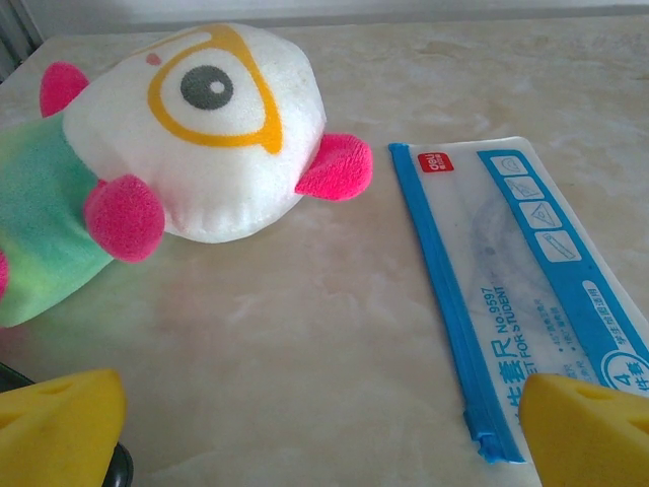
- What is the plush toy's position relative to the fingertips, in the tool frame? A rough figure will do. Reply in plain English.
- To get to the plush toy: 5 centimetres to the left, 4 centimetres up and 9 centimetres forward.
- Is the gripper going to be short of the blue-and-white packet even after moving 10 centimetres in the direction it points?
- No.
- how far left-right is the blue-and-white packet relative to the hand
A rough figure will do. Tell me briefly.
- Something like 9 centimetres to the right.
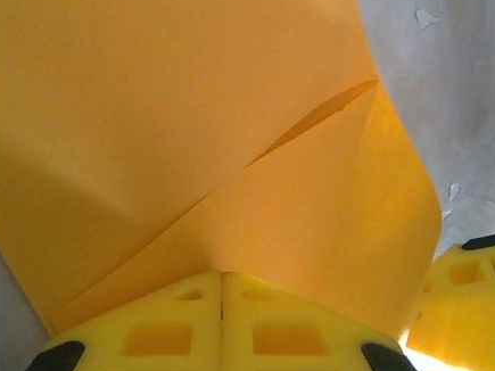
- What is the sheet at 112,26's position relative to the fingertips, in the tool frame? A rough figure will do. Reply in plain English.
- To get to the sheet at 112,26: 2 centimetres to the left, 6 centimetres up and 0 centimetres forward.
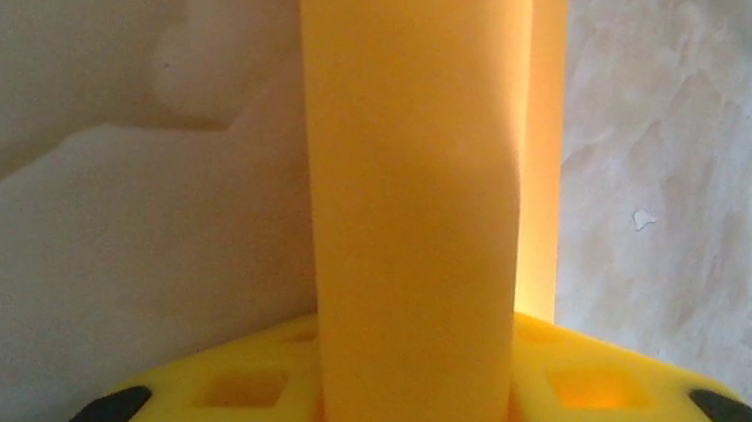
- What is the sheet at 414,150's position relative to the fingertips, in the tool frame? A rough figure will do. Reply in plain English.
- To get to the sheet at 414,150: 0 centimetres to the left, 5 centimetres up and 2 centimetres back.
